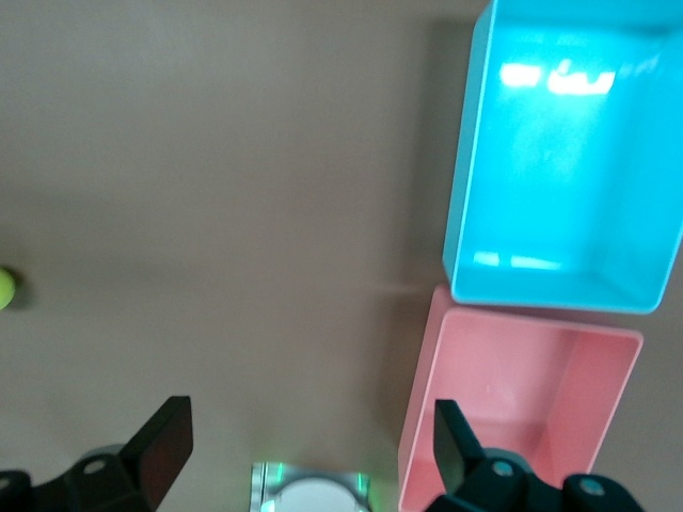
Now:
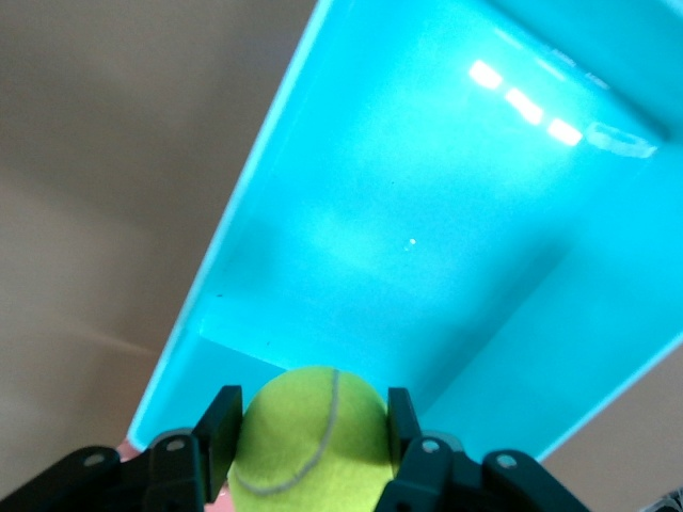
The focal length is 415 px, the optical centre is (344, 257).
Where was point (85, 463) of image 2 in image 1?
on the gripper
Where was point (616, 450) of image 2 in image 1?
out of view
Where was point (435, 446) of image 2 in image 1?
on the gripper
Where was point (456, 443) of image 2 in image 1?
on the gripper
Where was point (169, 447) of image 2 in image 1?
on the gripper
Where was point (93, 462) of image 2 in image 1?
on the gripper
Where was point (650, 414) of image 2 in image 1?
out of view
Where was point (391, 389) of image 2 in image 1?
on the gripper
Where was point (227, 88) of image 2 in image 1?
out of view
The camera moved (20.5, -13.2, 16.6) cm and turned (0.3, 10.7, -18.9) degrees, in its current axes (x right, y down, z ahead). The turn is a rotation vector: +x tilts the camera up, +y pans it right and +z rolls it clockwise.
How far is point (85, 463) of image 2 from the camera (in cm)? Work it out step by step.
Match in image 1: it moves with the camera, so can't triangulate
Depth by eye ≈ 10.4 cm
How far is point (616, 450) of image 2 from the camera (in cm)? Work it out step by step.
Match in image 1: out of view, so can't triangulate
Depth by eye ≈ 34.9 cm
